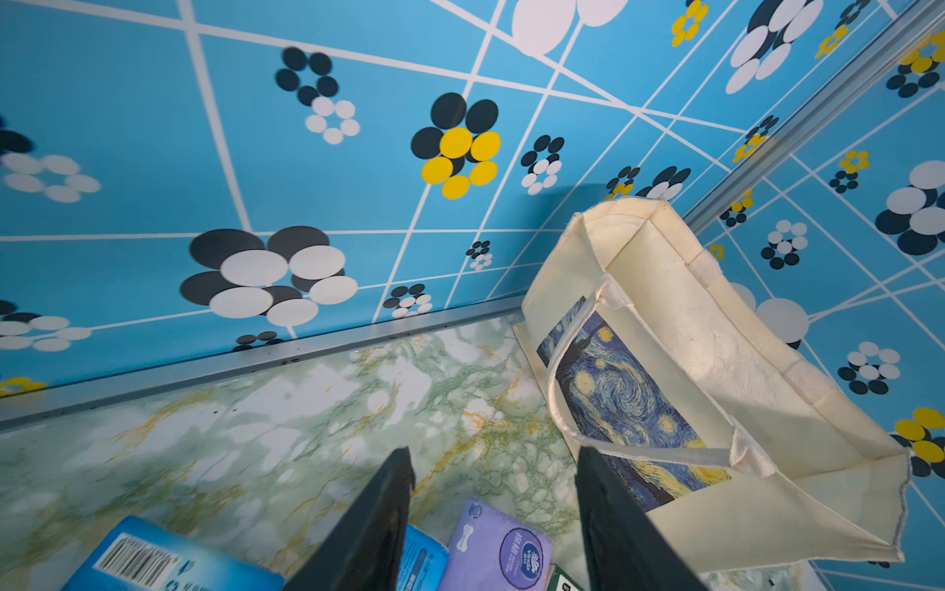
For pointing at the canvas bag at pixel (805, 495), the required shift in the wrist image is down.
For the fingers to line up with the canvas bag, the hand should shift 26.3 cm right.
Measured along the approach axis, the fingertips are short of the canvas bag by 10.5 cm.
